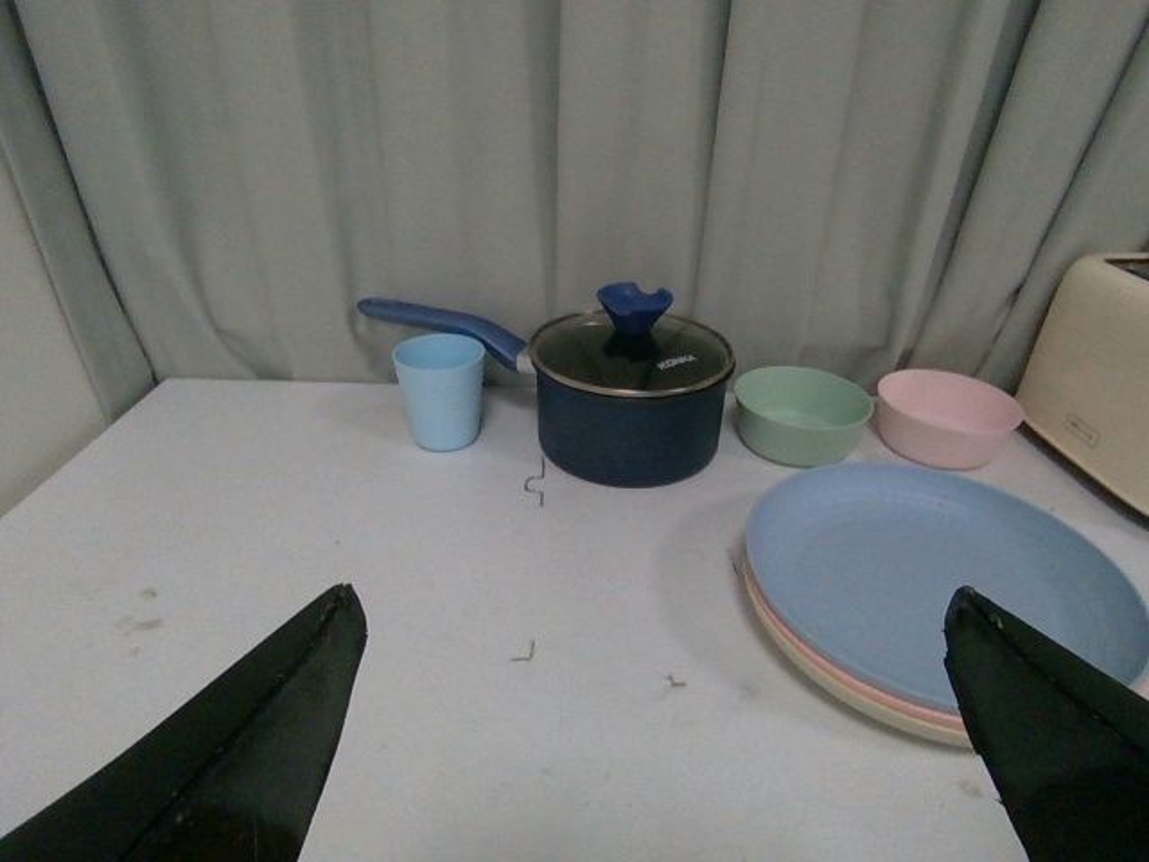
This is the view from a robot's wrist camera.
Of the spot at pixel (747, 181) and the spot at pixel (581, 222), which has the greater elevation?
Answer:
The spot at pixel (747, 181) is higher.
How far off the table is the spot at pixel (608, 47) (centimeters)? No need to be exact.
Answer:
It's 31 cm up.
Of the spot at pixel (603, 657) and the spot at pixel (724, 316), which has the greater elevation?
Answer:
The spot at pixel (724, 316) is higher.
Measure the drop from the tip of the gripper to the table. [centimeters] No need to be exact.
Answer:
The drop is 26 cm.
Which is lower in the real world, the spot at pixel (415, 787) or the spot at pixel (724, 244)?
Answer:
The spot at pixel (415, 787) is lower.
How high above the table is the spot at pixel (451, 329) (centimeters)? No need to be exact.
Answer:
Its height is 9 cm.
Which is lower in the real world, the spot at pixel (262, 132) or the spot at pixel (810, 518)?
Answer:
The spot at pixel (810, 518) is lower.
